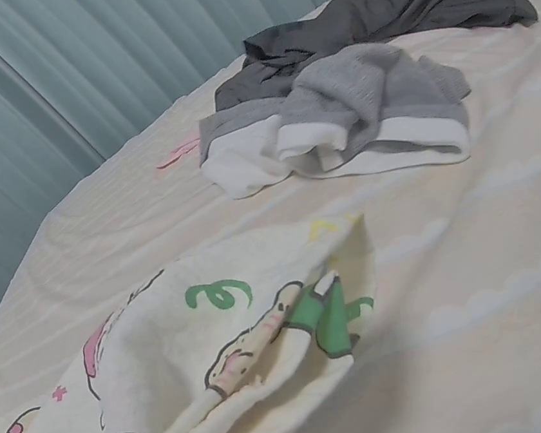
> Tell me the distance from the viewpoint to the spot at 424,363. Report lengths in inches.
7 inches
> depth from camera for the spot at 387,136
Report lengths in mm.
325 millimeters
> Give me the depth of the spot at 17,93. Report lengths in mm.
1212 millimeters
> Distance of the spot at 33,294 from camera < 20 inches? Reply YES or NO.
NO
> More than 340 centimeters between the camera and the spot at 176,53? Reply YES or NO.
NO
